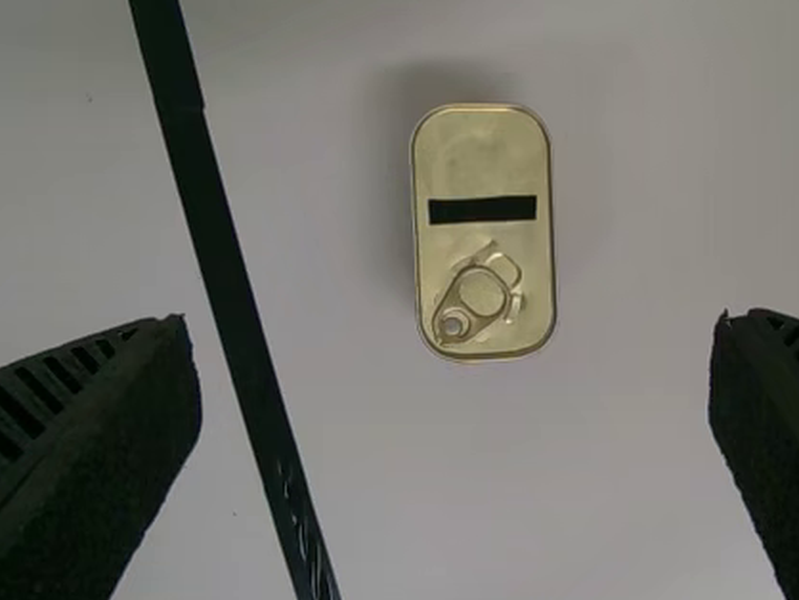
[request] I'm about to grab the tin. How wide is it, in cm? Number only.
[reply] 5.6
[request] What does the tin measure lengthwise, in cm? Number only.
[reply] 10.1
